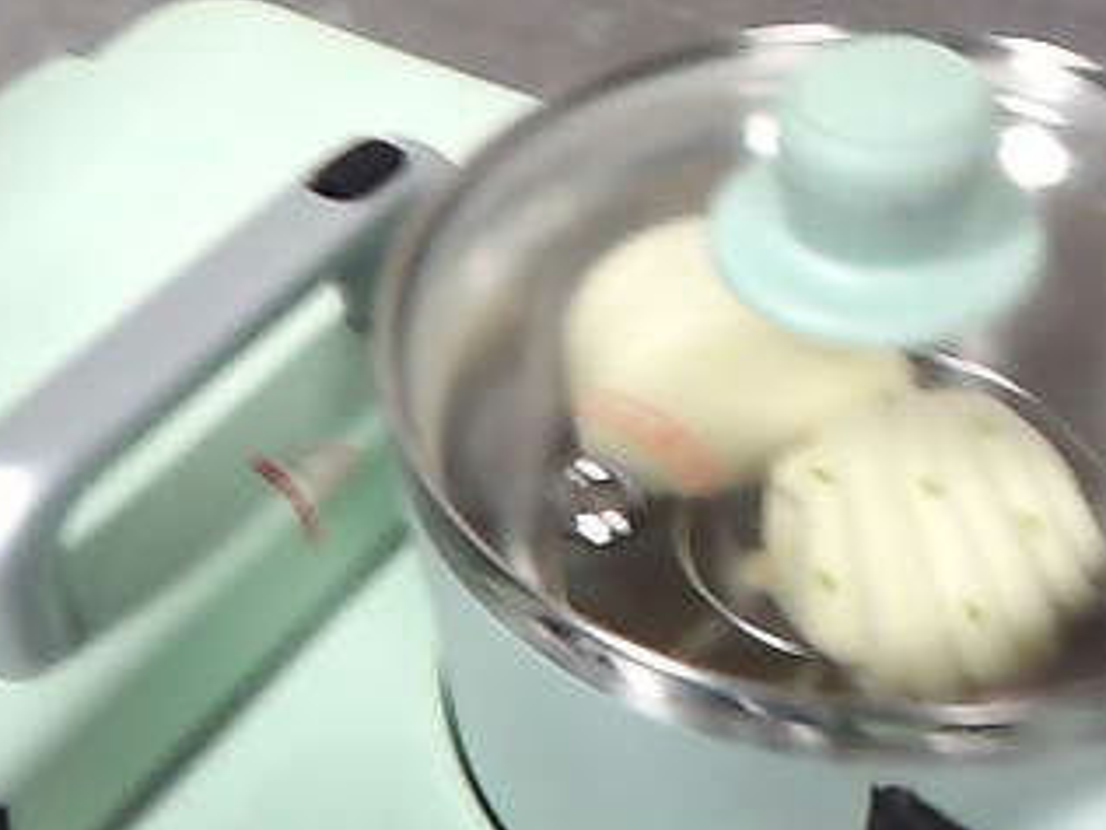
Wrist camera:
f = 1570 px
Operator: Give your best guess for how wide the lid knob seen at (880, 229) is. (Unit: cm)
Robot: 4 centimeters.
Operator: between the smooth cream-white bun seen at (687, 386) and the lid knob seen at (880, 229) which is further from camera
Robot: The smooth cream-white bun.
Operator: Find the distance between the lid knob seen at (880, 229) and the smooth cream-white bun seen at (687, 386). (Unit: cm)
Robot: 7 centimeters.
